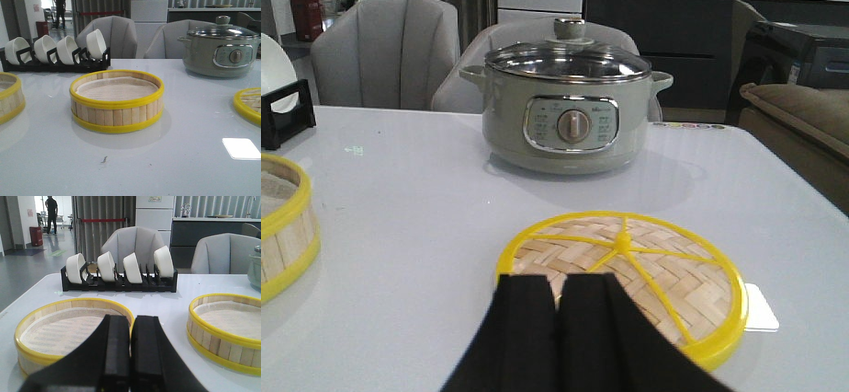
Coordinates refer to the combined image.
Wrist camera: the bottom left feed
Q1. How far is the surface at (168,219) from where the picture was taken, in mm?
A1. 3064mm

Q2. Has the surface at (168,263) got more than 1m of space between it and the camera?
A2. no

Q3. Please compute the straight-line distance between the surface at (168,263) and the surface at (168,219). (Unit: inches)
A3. 101.5in

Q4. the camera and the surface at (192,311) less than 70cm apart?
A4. yes

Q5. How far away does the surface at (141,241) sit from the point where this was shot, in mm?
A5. 1512mm

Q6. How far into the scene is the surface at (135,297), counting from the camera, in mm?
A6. 665mm

